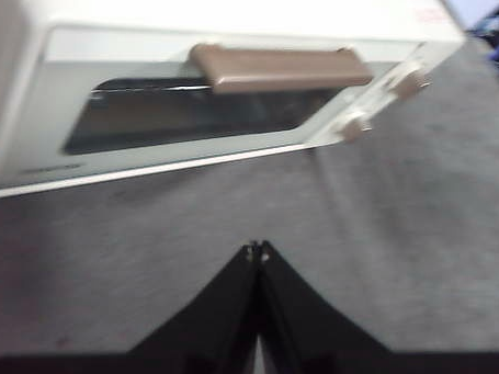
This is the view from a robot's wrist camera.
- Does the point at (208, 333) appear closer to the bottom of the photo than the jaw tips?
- Yes.
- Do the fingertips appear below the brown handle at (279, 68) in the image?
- Yes.
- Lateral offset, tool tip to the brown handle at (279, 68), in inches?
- Measured sideways from the fingers, the position of the brown handle at (279, 68) is 0.4 in to the right.
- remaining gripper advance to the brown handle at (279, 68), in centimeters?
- For the fingertips to be even with the brown handle at (279, 68), the arm must advance 17.2 cm.
